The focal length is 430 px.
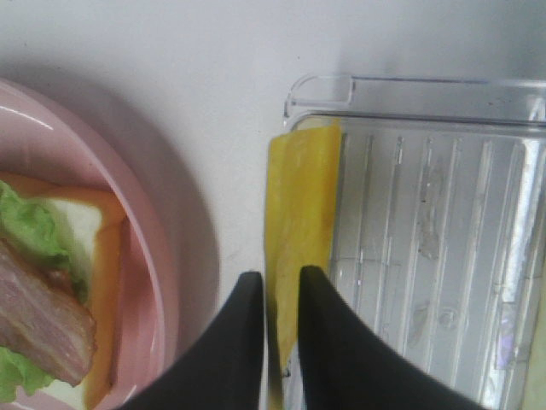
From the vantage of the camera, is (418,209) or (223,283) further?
(223,283)

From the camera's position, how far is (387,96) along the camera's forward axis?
172 mm

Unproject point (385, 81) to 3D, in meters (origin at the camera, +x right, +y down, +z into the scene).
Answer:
(0.045, -0.043, 0.171)

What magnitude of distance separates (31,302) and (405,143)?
17.2 cm

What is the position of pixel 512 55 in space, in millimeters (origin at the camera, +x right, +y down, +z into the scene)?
(89, -50, 160)

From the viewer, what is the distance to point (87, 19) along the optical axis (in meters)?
0.193

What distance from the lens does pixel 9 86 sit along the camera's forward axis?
16.9 cm

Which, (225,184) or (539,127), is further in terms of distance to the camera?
(225,184)

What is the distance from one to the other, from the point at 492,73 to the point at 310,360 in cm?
12.9

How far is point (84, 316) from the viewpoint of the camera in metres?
0.177

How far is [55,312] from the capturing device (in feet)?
0.591

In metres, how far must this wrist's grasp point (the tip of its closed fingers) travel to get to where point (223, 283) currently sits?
0.088

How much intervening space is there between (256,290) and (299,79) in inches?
4.09

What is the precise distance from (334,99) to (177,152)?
75 mm

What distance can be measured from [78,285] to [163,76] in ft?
0.322

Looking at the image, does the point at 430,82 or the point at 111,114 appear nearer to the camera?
the point at 430,82

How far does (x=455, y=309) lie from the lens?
0.597 ft

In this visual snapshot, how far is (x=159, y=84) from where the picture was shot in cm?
19.2

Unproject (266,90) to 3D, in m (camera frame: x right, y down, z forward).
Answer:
(-0.003, -0.042, 0.182)

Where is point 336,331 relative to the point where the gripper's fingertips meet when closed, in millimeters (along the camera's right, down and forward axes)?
(12, -3, -37)

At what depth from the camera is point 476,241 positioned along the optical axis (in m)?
0.175

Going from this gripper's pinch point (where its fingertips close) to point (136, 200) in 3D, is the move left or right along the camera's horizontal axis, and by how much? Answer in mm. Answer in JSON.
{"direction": "left", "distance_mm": 56}

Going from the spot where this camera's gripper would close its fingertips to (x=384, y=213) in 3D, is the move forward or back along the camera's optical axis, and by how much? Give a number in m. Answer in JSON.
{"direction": "forward", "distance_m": 0.060}

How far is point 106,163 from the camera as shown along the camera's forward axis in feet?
0.549

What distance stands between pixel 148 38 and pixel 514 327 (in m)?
0.198
